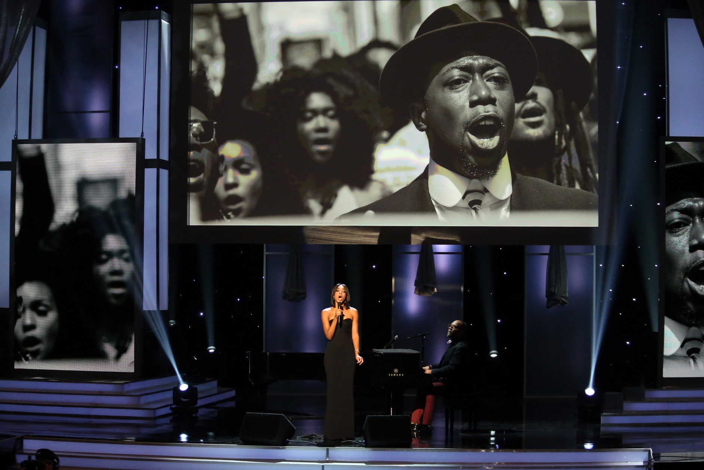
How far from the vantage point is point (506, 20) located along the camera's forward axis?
15.0 metres

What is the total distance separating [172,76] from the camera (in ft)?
51.5

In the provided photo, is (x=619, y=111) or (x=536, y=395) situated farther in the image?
(x=536, y=395)

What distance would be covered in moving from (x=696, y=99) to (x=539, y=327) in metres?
5.47

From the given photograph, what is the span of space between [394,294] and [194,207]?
5.51 m

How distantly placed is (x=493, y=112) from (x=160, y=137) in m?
4.40

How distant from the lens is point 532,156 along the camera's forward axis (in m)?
14.9

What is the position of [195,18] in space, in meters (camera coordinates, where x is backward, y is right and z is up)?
(-15.79, -1.77, 2.43)

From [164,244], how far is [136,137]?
207 cm

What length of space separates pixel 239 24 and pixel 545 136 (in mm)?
3624

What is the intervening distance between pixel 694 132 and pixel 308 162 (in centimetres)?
432

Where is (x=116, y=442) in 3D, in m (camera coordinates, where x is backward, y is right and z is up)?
(-11.94, -2.01, -1.76)

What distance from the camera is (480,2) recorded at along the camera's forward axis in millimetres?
15055

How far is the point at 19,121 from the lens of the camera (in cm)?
1720

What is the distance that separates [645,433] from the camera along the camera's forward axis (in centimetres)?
1320

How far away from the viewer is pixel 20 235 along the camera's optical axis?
1564cm

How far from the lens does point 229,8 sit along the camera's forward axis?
15687 millimetres

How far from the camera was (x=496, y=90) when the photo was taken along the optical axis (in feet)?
49.1

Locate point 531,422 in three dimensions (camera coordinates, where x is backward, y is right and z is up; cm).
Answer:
(-1489, 191, -199)
